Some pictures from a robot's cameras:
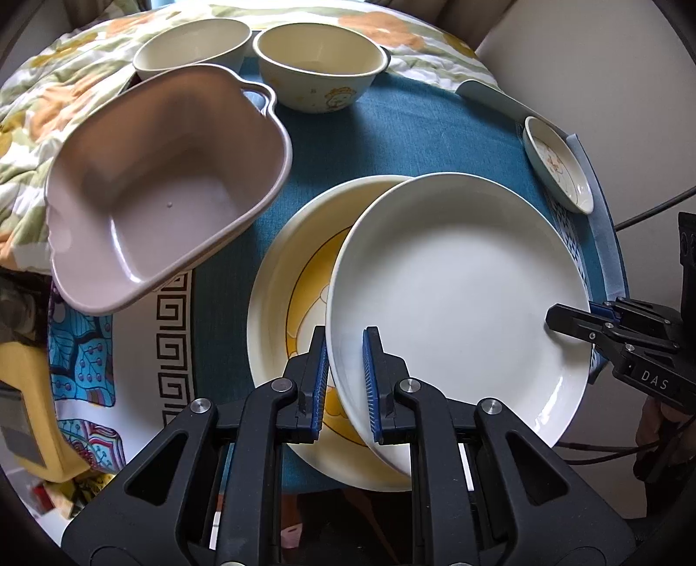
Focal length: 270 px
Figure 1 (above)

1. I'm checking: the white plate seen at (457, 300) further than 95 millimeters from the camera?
yes
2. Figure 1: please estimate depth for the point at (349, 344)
Roughly 115 millimeters from the viewpoint.
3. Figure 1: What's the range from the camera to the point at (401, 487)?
It's about 105 millimeters away.
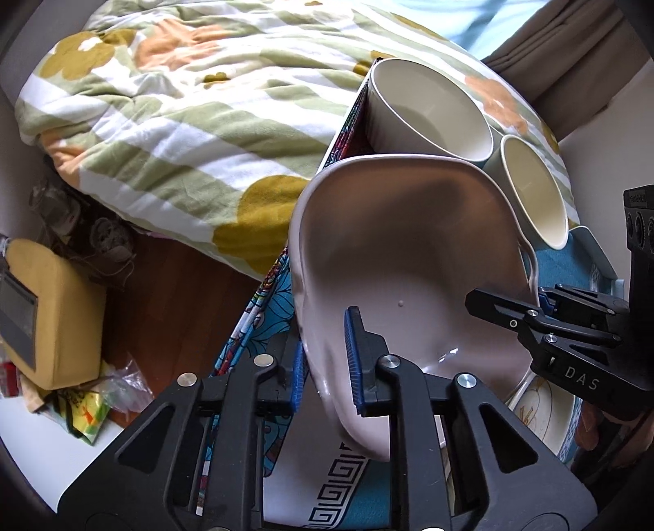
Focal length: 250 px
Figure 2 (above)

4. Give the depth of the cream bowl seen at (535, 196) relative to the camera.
The cream bowl seen at (535, 196) sits about 192 millimeters away.
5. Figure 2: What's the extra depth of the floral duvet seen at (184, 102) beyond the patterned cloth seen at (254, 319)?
The floral duvet seen at (184, 102) is farther by 249 millimeters.
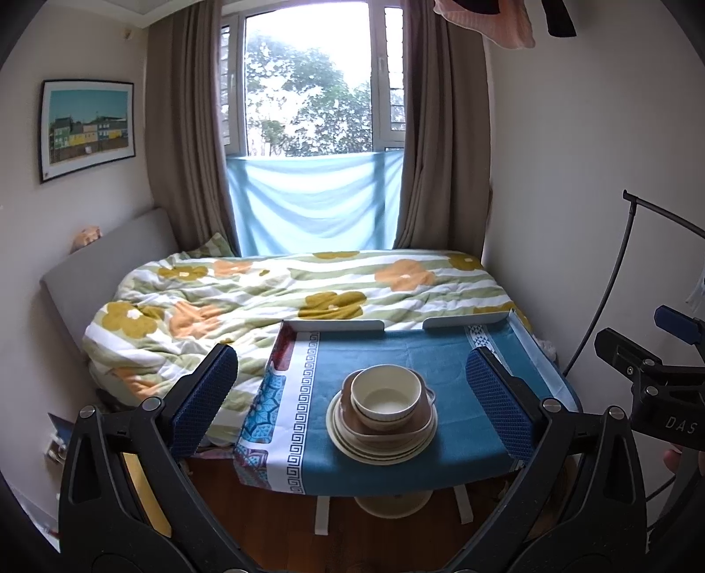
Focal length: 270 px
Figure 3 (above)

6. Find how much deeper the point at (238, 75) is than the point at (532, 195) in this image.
I'd say 319 millimeters.
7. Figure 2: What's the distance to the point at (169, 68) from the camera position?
About 372 millimeters.
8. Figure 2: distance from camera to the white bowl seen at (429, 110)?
It's roughly 190 millimeters from the lens.
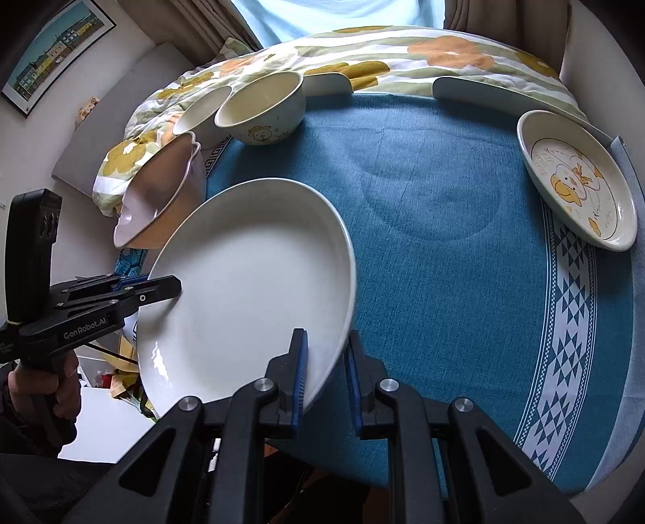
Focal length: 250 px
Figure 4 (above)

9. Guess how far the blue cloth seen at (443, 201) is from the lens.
About 177 millimeters.
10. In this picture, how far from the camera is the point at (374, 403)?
The camera is 72 millimeters from the point at (374, 403).
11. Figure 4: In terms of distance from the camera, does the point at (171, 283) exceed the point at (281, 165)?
no
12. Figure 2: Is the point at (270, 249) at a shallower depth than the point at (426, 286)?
no
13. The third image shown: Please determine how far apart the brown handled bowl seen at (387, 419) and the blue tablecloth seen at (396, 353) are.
It comes to 265 millimeters.
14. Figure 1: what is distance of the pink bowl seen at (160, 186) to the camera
About 152 millimeters.
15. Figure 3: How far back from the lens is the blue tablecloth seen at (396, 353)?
Maybe 629 millimeters.
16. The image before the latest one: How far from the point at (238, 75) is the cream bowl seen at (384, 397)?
Approximately 1837 millimeters.
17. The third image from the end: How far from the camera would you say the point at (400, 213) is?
Looks like 148 millimeters.
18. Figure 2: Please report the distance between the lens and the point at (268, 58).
The camera is 419 millimeters from the point at (268, 58).
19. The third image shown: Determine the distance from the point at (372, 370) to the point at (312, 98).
About 1564 millimeters, straight-line.
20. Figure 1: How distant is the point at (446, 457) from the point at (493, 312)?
121 millimeters or so.
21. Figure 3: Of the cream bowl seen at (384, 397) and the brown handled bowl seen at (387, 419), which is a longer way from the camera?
The cream bowl.
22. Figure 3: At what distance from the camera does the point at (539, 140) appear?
The camera is 797 millimeters from the point at (539, 140).
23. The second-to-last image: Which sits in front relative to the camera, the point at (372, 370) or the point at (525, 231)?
I'd say the point at (372, 370).
